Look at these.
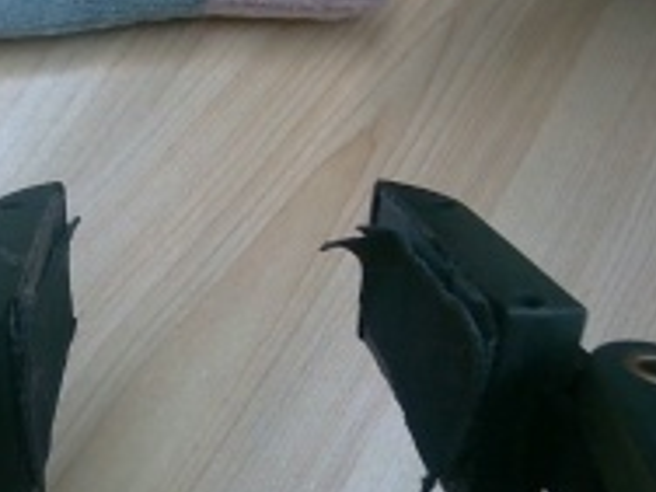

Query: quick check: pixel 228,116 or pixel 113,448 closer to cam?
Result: Pixel 113,448
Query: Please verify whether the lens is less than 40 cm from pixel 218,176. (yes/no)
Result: Yes
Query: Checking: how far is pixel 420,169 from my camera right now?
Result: 21.6 cm
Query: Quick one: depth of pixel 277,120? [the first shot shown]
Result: 20.9 cm
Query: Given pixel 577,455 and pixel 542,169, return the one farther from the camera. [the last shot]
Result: Pixel 542,169
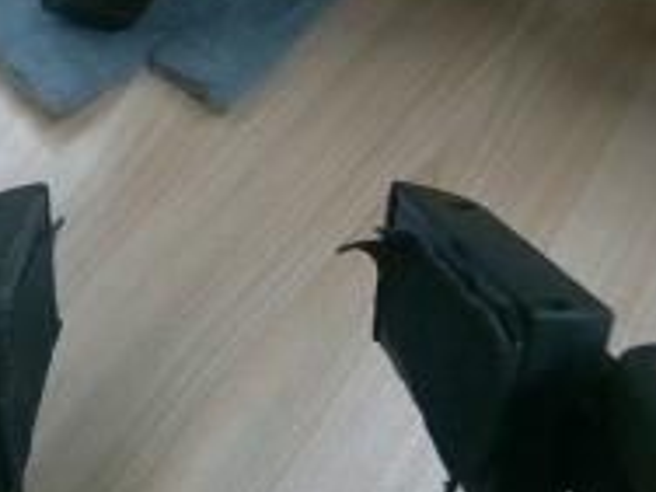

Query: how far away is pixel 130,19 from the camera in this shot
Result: 20.3 cm
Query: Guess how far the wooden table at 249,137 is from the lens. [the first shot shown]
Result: 20.4 cm
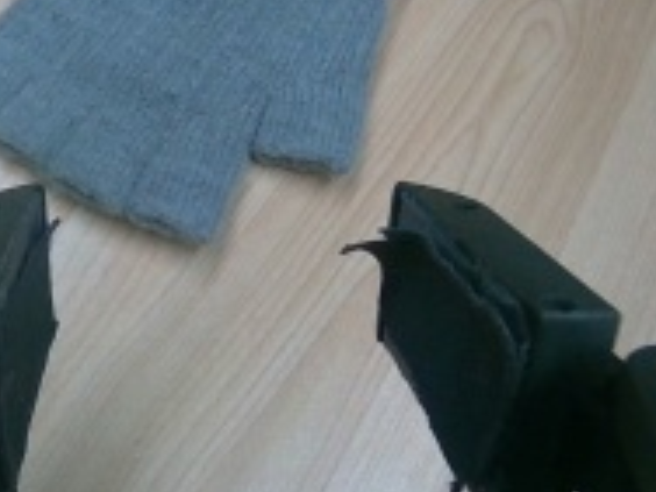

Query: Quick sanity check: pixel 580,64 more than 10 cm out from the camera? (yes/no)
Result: Yes
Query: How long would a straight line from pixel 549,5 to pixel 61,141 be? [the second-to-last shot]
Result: 17.1 cm
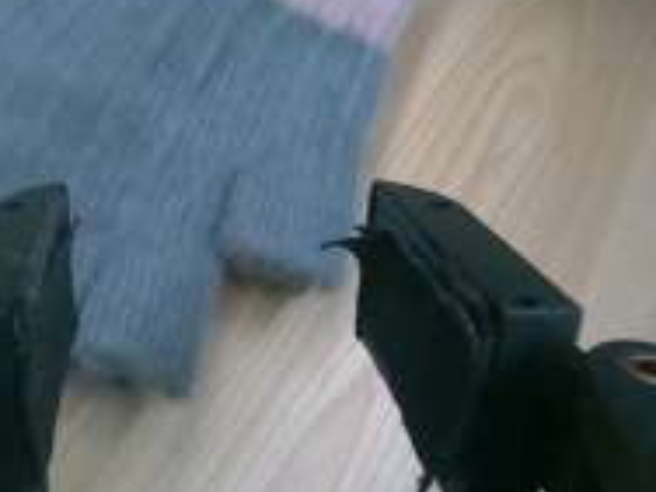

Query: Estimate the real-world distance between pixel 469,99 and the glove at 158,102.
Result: 9.5 cm
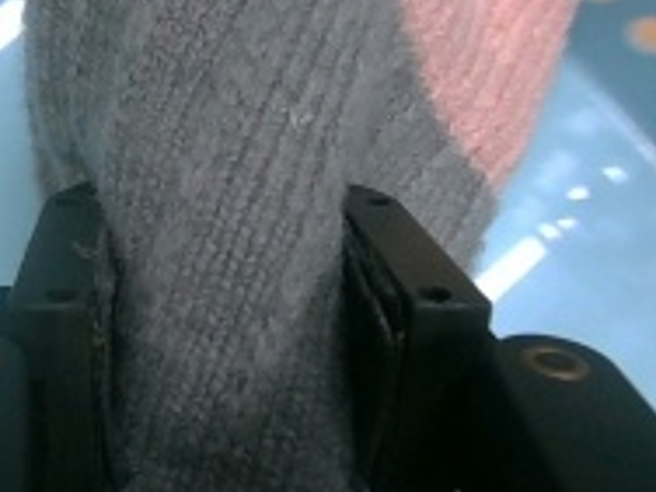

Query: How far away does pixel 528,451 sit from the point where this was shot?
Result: 6.9 cm
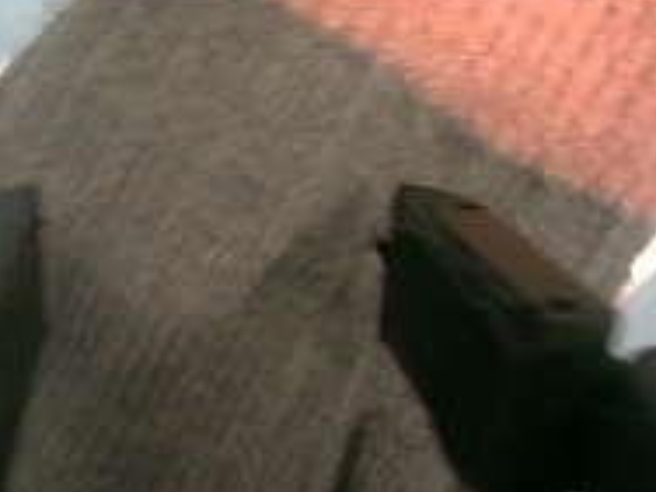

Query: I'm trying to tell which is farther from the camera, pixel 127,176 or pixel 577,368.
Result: Pixel 127,176
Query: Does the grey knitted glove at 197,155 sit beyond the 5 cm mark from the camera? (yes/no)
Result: Yes
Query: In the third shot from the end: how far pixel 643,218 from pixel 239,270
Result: 11.9 cm
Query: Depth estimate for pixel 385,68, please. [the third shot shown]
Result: 25.1 cm
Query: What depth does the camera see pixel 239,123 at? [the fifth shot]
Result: 9.5 cm
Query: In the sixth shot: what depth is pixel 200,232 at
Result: 11.4 cm
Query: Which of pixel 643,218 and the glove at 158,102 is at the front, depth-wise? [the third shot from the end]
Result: The glove at 158,102
